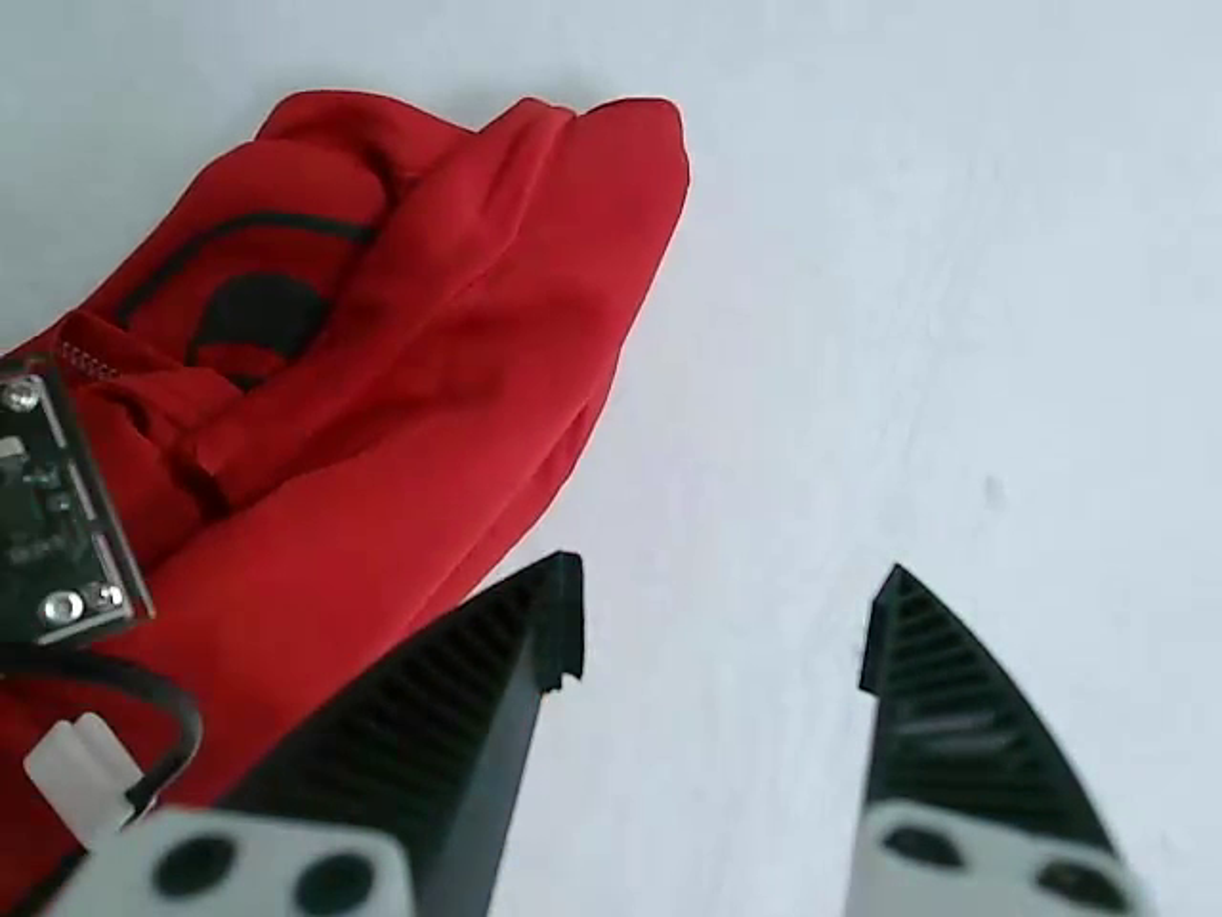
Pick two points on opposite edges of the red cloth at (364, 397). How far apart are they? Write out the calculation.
Physical span: about 12.9 cm
Opposite edges: (178, 207), (510, 545)
Span in the image = sqrt((510 - 178)^2 + (545 - 207)^2) = 474 px
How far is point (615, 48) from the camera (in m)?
0.268
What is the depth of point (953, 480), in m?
0.277
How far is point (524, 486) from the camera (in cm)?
23.8
